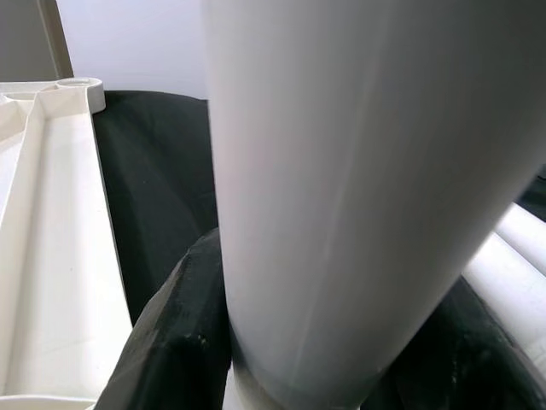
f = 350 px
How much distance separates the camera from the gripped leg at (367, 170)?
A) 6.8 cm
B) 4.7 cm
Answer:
B
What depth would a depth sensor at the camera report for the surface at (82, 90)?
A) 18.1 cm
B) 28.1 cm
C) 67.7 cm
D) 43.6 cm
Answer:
D
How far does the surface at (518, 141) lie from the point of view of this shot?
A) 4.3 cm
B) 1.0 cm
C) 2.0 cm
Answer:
A
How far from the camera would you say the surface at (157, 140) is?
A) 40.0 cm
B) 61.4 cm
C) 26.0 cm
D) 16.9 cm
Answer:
A
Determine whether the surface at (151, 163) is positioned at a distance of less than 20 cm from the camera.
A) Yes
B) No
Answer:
B
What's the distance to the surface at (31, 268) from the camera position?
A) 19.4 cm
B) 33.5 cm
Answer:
A
